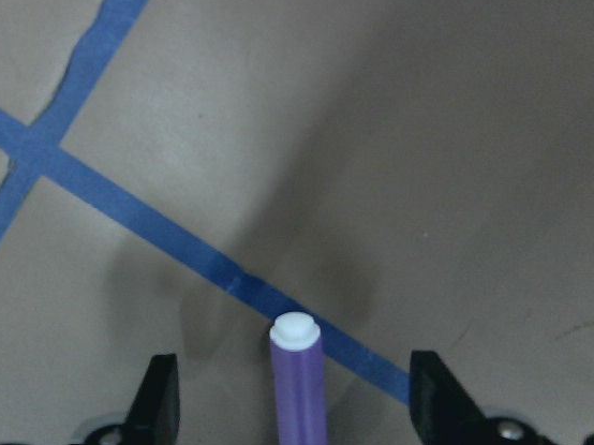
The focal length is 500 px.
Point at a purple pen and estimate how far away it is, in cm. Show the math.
Pixel: (295, 332)
Edge pixels: (274, 383), (323, 380)
Size in the image = √((323 - 274)² + (383 - 380)²) = 49 px
Physical size ≈ 1.5 cm
Distance from the camera = focal length · physical size / size in the image = 500 · 1.5 / 49 = 15.3 cm
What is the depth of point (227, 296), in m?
0.156
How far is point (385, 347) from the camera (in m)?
0.162
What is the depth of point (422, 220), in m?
0.150
